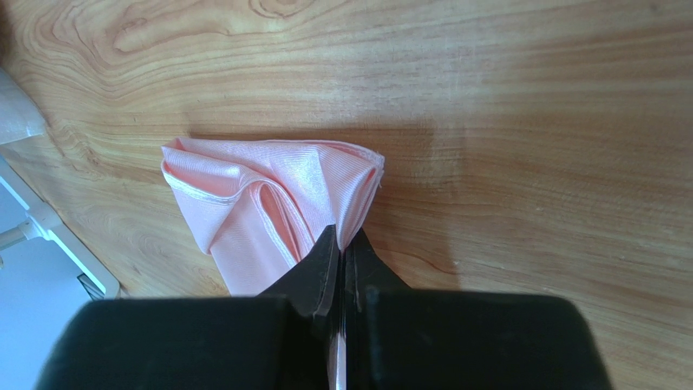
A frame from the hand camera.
[request] Depth of the spot at (618, 280) from the viewer?
A) 5.3 cm
B) 10.6 cm
C) 21.0 cm
D) 41.6 cm
[reply] B
[request] Along the optical axis, what's the offset from the spot at (439, 59) to the spot at (131, 39)?
A) 13.4 cm
B) 9.0 cm
[reply] B
[request] I'd like the distance from the camera to the spot at (278, 82).
A) 14.7 cm
B) 28.1 cm
C) 7.6 cm
[reply] A
[request] Does the spot at (564, 275) or the spot at (39, 307) sit farther from the camera?
A) the spot at (564, 275)
B) the spot at (39, 307)
[reply] B
